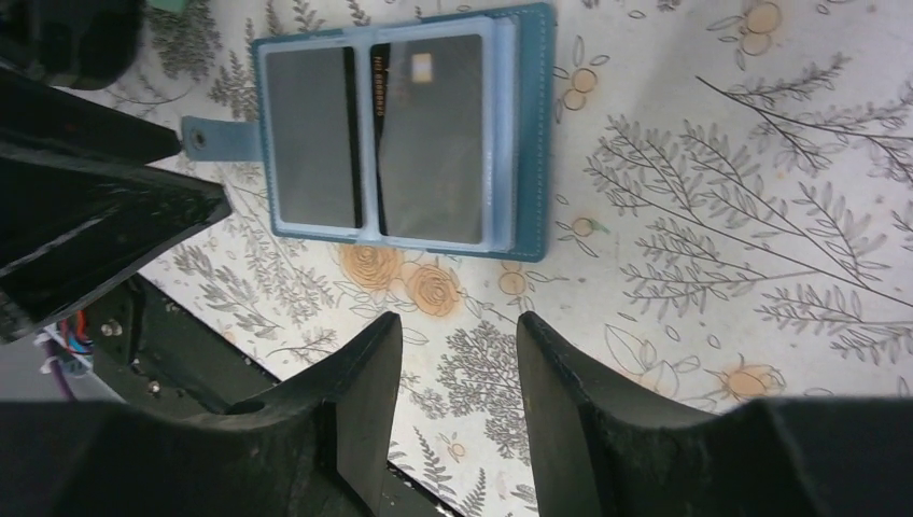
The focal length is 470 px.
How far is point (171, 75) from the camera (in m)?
0.279
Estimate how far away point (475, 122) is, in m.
0.194
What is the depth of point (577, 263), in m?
0.202
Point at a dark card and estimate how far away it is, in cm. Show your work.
Pixel: (426, 70)
Opposite edges: (426, 40), (430, 239)
Size in pixels = sqrt((430 - 426)**2 + (239 - 40)**2) = 199 px
Real size ~ 8.5 cm
Depth = focal length * real size / size in pixels = 470 * 8.5 / 199 = 20.1 cm
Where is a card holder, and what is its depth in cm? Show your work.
Pixel: (394, 128)
Opposite edges: (184, 118), (547, 133)
Size in pixels = sqrt((547 - 184)**2 + (133 - 118)**2) = 363 px
Real size ~ 16.7 cm
Depth = focal length * real size / size in pixels = 470 * 16.7 / 363 = 21.6 cm
